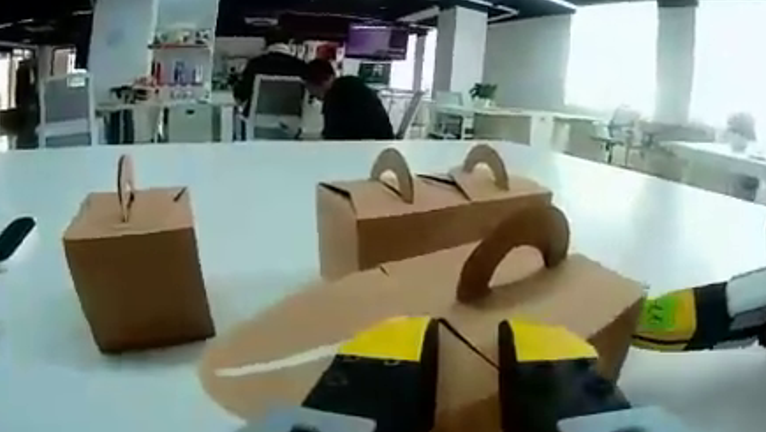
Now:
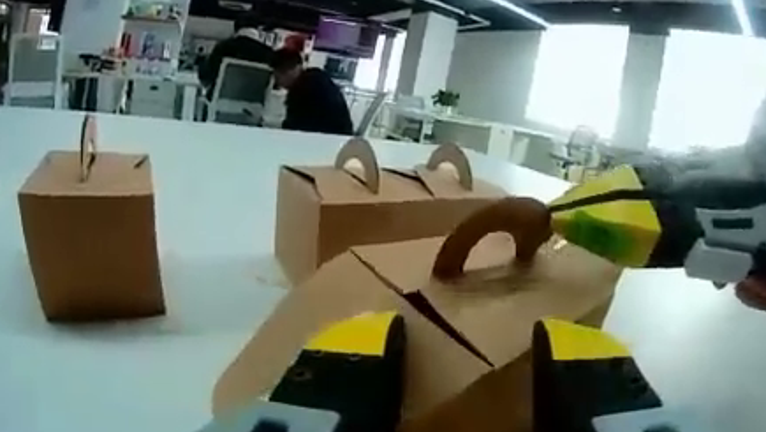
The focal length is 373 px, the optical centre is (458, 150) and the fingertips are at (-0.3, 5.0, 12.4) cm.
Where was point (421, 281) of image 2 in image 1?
[451, 293]
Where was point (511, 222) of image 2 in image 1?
[534, 235]
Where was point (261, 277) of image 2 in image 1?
[307, 292]
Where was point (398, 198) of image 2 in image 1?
[433, 206]
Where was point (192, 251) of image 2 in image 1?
[238, 273]
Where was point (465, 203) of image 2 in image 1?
[500, 206]
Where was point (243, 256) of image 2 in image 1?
[290, 273]
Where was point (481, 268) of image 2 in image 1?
[508, 283]
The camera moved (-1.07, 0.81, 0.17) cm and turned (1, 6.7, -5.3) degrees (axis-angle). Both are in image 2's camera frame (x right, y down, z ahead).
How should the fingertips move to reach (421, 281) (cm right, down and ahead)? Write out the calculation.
Same point in image 1: (451, 293)
Lens distortion: small
Corrected for the turn = (451, 293) rotated by (-1, -6.7, 5.3) degrees = (393, 299)
Disparity in x = 393 - 421 = -28 px
Pixels from centre = 393 - 458 = -65 px
Depth = (focal length * move right - pixels from centre * move ahead) / disparity = (373 * (-1.07) - (-65) * 0.17) / (-28) = (-399.11 - (-11.05)) / (-28) = -388.06 / (-28) = 13.9 cm
Right of the camera ~ -1.4 cm
Down from the camera ~ 5.1 cm
From the fingertips = (right, down, depth) - fingertips = (-1.4, 5.1, 13.9) - (-0.3, 5.0, 12.4) = (-1.1, 0.1, 1.5) cm
Would closing now pinch that exact spot? maybe
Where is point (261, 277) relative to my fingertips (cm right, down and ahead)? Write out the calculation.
Same point in image 1: (307, 292)
Lens distortion: too large to triangulate
Depth ~ 25.5 cm
Right of the camera ~ -15.7 cm
Down from the camera ~ 10.1 cm
From the fingertips = (right, down, depth) - fingertips = (-15.7, 10.1, 25.5) - (-0.3, 5.0, 12.4) = (-15.4, 5.1, 13.1) cm
Would closing now pinch that exact spot? no
